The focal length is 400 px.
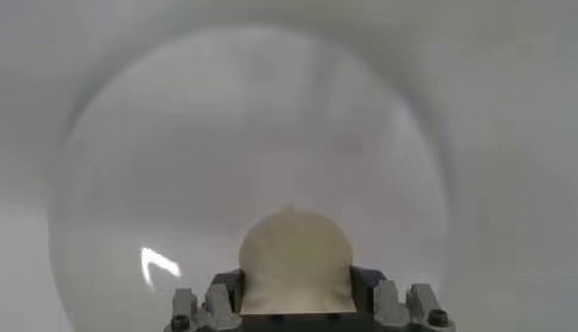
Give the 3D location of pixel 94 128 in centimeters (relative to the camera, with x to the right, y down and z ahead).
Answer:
(-14.9, -2.8, 30.6)

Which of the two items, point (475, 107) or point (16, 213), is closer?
point (16, 213)

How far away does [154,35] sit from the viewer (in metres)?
0.339

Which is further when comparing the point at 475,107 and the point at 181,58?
the point at 475,107

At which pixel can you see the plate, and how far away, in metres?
(142, 182), 0.318 metres

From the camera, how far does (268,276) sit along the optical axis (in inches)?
8.69

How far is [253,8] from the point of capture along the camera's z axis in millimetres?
349

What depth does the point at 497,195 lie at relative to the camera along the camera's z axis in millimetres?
359

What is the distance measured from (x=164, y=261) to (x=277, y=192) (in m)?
0.108

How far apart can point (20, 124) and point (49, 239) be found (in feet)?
0.316

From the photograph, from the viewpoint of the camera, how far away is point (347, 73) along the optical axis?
337 mm

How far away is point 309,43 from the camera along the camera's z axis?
0.350 meters

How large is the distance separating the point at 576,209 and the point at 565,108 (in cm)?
9.5

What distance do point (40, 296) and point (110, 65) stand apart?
0.642 ft

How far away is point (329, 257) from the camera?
0.229m

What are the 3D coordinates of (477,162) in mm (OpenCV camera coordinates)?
(171, -3, 359)

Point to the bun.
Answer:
(296, 260)

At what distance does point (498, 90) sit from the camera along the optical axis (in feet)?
1.203
